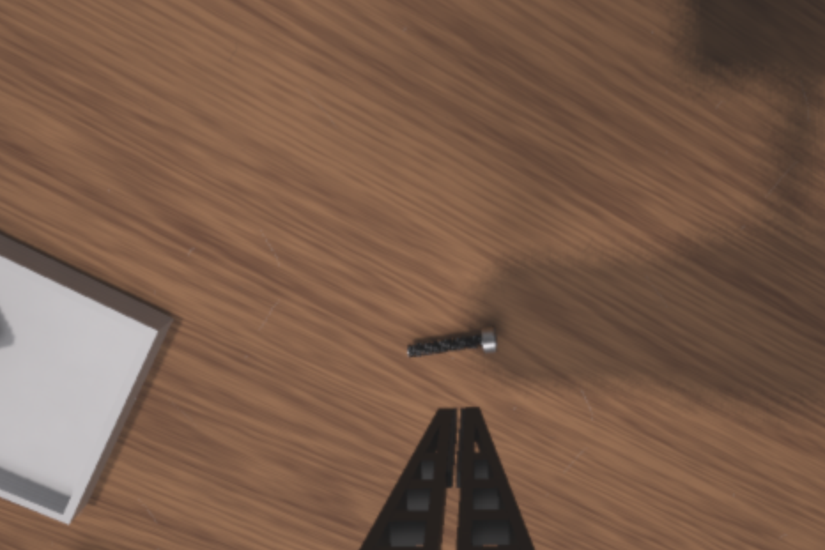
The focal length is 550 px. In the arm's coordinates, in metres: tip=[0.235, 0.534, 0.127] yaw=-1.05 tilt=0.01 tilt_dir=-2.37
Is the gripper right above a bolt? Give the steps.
Bolt: at (457, 343)
Going straight down, the gripper lands at: (466, 323)
Error right in the picture ≈ -0.003 m
Error up in the picture ≈ -0.006 m
Picture right, in the arm's axes = (cos(yaw), sin(yaw)) = (cos(-1.05), sin(-1.05)) = (0.498, -0.867)
Picture up, in the arm's axes = (-sin(yaw), cos(yaw)) = (0.867, 0.498)
Move = error right × picture right + error up × picture up = -0.003 × (0.498, -0.867) + (-0.006) × (0.867, 0.498) = (-0.007, 0.000) m
Goal = tip + move = (0.235, 0.534) + (-0.007, 0.000) = (0.228, 0.534) m
Length of the move = √((-0.007)² + 0.000²) = 0.007 m
Lined up (within 0.02 m)? 0.007 < 0.02, so yes
